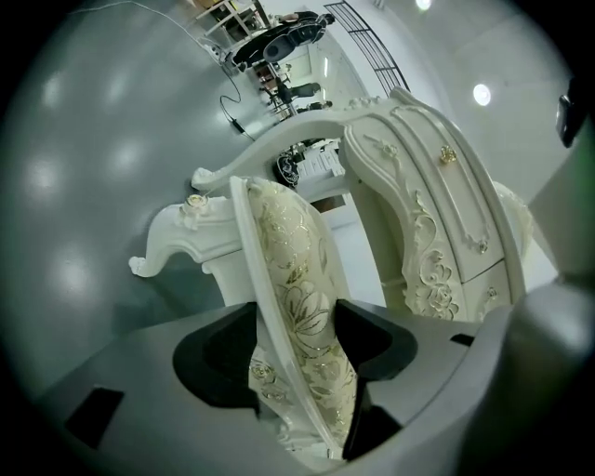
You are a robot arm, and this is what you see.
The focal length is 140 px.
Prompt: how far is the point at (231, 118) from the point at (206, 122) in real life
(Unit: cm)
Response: Approximately 37.5 cm.

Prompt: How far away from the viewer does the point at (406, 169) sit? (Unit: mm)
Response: 184 mm, roughly.

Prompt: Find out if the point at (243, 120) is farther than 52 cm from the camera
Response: Yes

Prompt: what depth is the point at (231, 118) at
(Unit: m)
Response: The camera is 0.829 m from the point at (231, 118).

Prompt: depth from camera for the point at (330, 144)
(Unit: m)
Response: 2.523 m, roughly.

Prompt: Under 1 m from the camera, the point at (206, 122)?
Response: Yes

